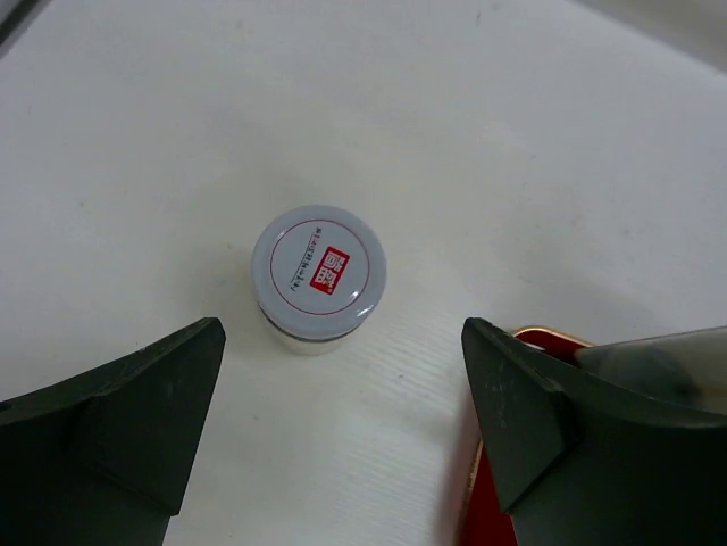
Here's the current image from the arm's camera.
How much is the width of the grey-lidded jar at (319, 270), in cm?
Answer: Maybe 6.3 cm.
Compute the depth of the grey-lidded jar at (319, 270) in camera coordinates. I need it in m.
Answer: It's 0.200 m away.
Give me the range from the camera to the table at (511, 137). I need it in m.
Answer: It's roughly 0.349 m from the lens.
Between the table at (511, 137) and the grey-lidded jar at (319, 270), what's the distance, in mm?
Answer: Roughly 232 mm.
